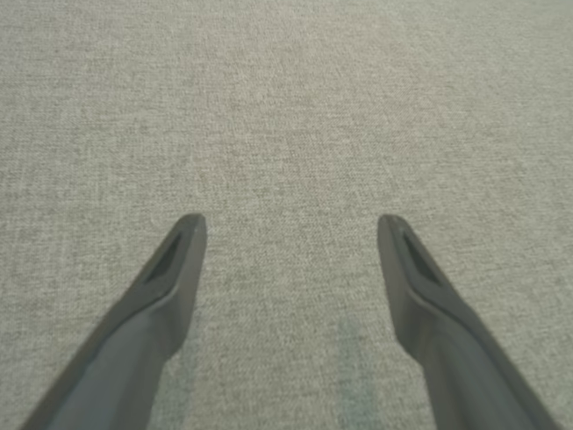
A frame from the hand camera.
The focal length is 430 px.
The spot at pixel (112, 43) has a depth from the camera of 19.4 centimetres.
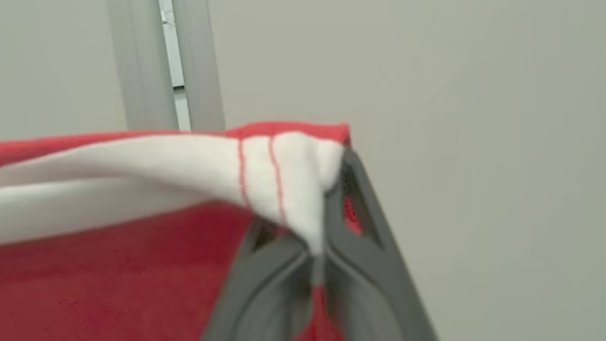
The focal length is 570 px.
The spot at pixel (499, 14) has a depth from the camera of 39.9 centimetres.
